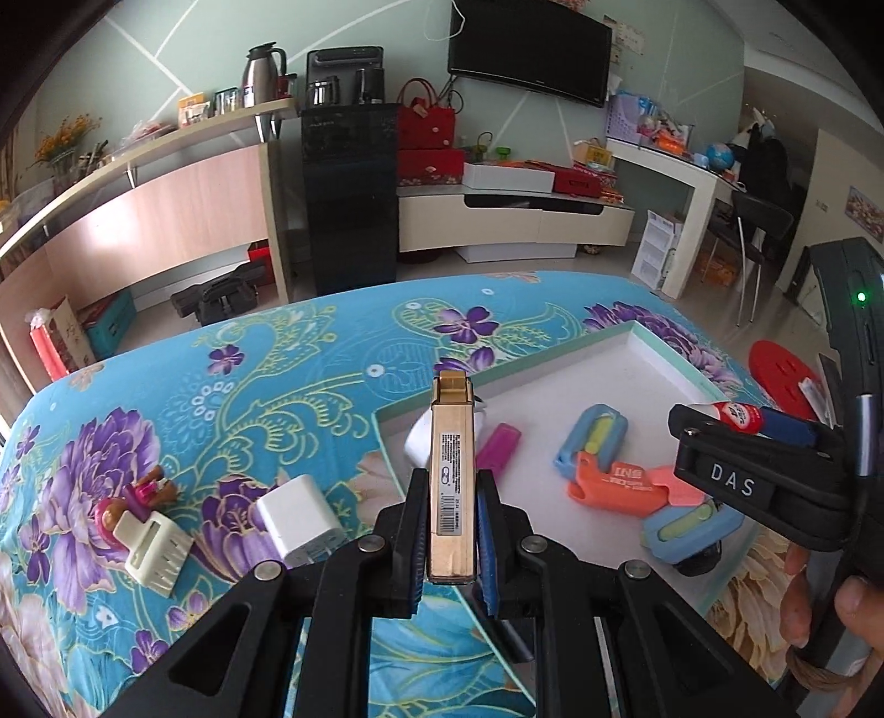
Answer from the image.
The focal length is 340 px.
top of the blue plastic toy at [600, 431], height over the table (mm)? 26
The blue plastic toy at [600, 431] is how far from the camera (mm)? 232
